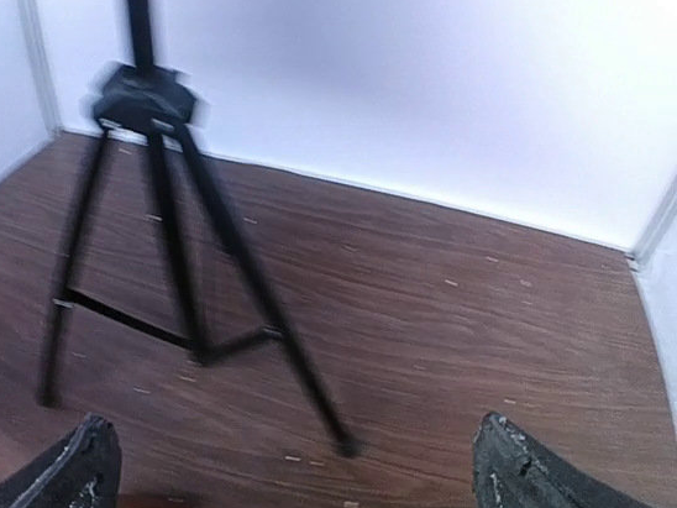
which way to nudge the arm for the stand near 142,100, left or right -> left
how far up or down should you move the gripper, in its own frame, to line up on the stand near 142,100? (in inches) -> up by 2.5 in
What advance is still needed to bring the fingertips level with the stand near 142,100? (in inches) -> approx. 5.9 in
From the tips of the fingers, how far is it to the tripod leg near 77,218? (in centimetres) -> approx. 21.6 cm
